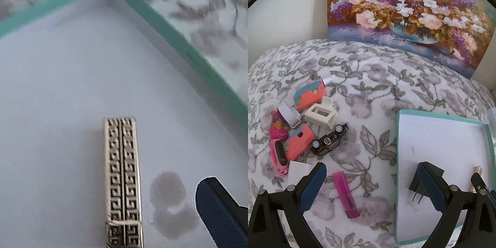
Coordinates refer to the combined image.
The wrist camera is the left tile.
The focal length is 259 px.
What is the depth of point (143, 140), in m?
0.167
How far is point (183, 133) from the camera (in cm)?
16.7
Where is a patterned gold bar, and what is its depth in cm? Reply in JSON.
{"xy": [122, 184], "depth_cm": 13.9}
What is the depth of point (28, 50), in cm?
21.2
